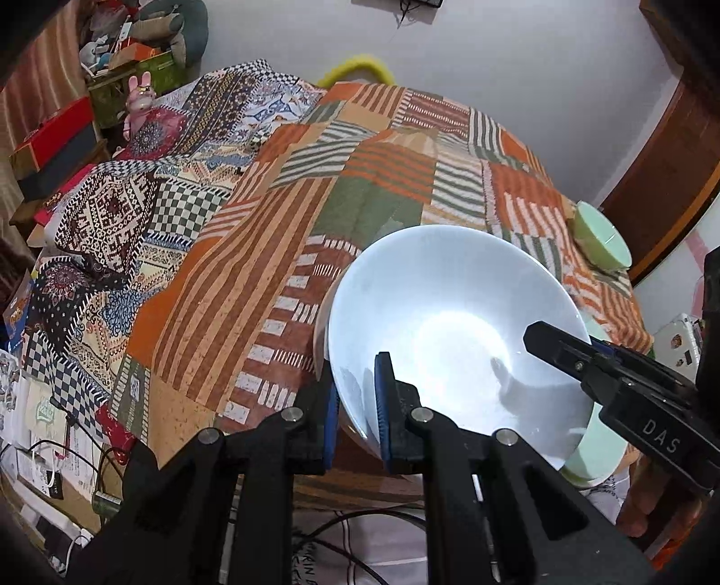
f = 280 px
The camera depth at the point at <336, 270> is 23 cm.
The point at <407, 193> lies at roughly 32 cm from the camera.
Going straight from the point at <540, 325> to the point at <458, 385> covers 6 cm.
The camera depth at the point at <540, 325> is 12 cm.
A string stretched from the point at <407, 193> to the point at <555, 246> would measure 20 cm.
Looking at the point at <193, 329> and the point at <458, 385>, the camera sits closer to the point at <458, 385>.
